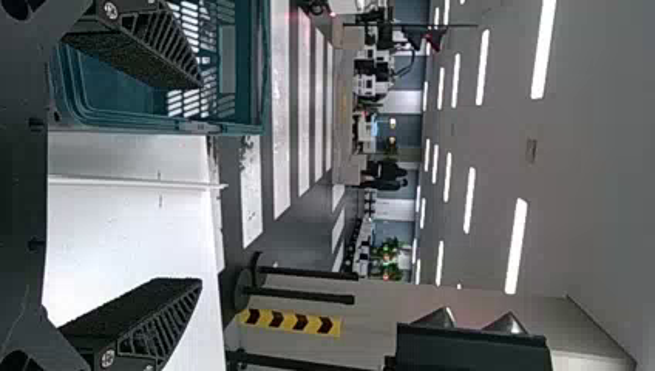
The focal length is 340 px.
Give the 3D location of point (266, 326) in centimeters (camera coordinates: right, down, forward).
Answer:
(-46.4, 108.7, 253.4)

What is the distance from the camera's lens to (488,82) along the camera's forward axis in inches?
216.63

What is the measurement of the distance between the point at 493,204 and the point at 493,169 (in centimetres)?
54.2

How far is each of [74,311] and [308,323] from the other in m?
2.31

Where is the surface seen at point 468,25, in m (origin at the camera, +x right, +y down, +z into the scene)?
(2.535, -2.849, 5.977)

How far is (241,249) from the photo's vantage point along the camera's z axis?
8.519 ft

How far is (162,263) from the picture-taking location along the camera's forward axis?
1.657 feet

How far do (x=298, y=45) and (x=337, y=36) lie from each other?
2408 mm

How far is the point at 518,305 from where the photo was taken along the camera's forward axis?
273.4cm

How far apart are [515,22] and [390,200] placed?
820.1 centimetres

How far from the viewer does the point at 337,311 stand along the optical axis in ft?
8.62

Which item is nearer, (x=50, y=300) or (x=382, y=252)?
(x=50, y=300)

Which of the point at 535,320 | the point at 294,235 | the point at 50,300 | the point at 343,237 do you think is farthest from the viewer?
the point at 343,237

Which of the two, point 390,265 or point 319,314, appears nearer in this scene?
point 319,314

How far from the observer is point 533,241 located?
3.57 metres

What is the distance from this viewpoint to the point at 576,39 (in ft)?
9.69

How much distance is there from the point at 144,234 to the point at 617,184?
2965 mm

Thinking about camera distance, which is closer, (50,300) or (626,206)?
(50,300)

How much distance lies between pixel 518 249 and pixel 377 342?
2.44 m

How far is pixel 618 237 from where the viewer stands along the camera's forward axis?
230.2 centimetres

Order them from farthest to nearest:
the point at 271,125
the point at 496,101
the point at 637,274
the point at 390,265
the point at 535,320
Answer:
the point at 390,265
the point at 496,101
the point at 271,125
the point at 535,320
the point at 637,274

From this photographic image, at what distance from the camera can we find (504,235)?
4466 millimetres

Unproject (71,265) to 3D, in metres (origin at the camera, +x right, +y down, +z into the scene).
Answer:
(-0.274, 0.087, 0.355)
